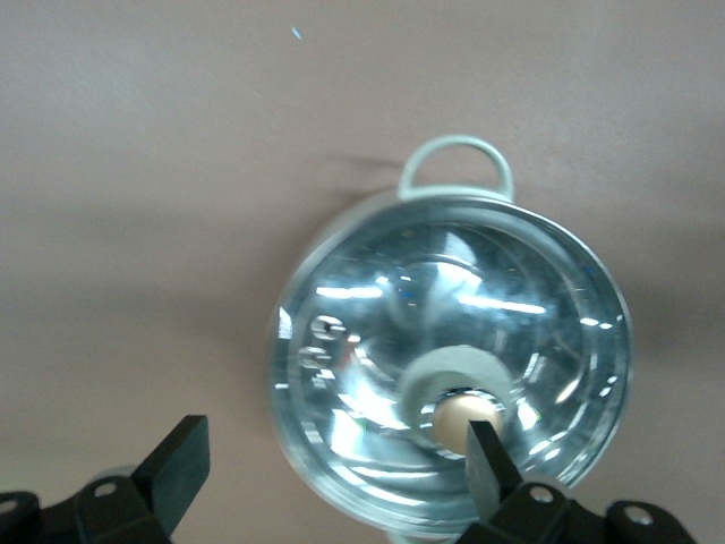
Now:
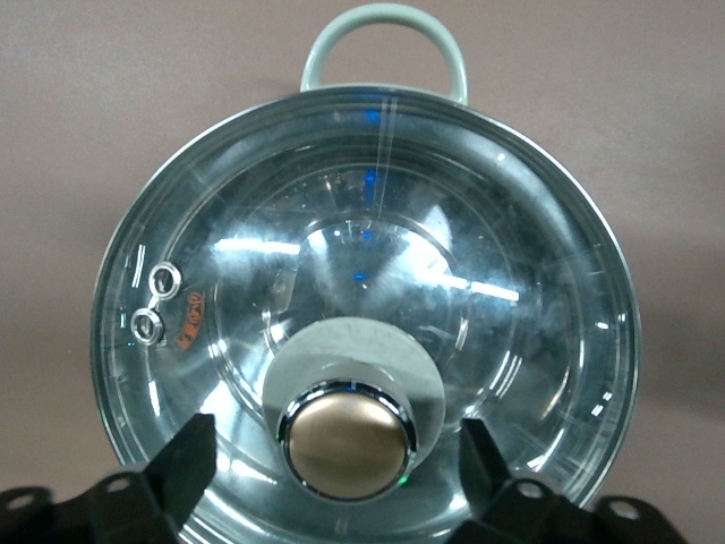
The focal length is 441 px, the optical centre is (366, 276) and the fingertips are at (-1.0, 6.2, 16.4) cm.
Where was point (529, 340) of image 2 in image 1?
[550, 343]
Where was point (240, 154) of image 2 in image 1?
[353, 239]
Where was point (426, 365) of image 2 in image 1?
[502, 375]
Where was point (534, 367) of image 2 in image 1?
[555, 362]
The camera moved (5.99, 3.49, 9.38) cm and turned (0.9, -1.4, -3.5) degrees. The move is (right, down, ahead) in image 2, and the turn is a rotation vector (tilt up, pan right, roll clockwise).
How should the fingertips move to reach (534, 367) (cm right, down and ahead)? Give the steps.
Same point in image 1: (555, 362)
Lens distortion: small, but there's too little parallax to triangulate reliably
Depth by eye ≈ 19.5 cm
Right of the camera = (x - centre x) * depth / focal length = (534 - 366) * 19.5 / 441 = 7.4 cm
Down from the camera = (y - centre y) * depth / focal length = (367 - 276) * 19.5 / 441 = 4.0 cm
Offset = (right, down, depth) - fingertips = (7.4, 4.0, 19.5) - (-1.0, 6.2, 16.4) = (8.4, -2.2, 3.1) cm
Between the fingers? no
